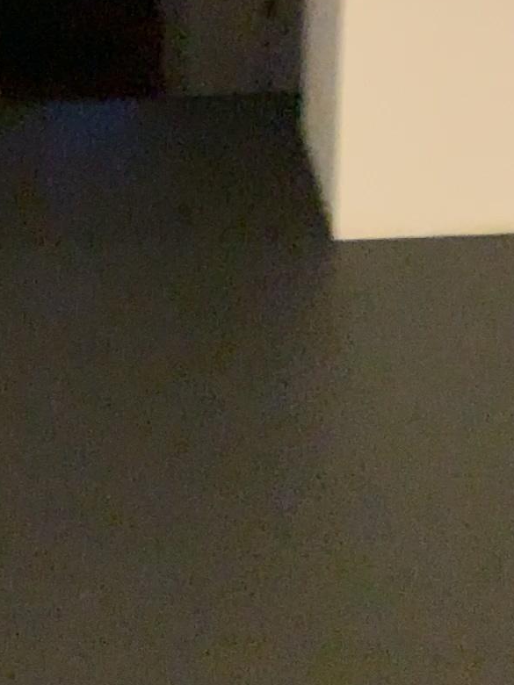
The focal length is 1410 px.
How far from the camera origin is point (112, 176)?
323 cm

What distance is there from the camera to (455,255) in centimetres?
291

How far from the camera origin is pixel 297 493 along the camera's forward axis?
88.0 inches

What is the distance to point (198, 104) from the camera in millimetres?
3647

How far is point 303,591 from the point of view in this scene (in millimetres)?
2036

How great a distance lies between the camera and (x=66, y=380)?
2.50 m

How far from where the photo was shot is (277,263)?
287 centimetres

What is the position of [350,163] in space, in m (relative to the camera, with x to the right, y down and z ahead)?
(0.19, -0.37, 2.89)

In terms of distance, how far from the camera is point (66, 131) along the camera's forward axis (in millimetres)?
3495

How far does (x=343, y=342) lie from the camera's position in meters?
2.62

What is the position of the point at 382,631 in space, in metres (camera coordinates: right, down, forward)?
(0.17, 0.39, 1.97)
